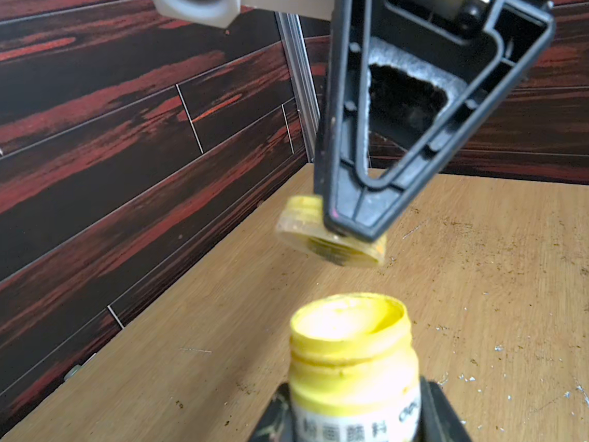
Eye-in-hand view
The camera is separated from the point at (44, 182) by 46cm.
For the point at (199, 142) versus the point at (554, 420), closer to the camera is the point at (554, 420).
The range from the camera to the point at (257, 181) is 73cm.
The range from the camera to the point at (522, 265) is 42cm.
The camera's distance to the point at (271, 183) comes out to 77cm.
The camera is separated from the point at (353, 357) by 7cm.
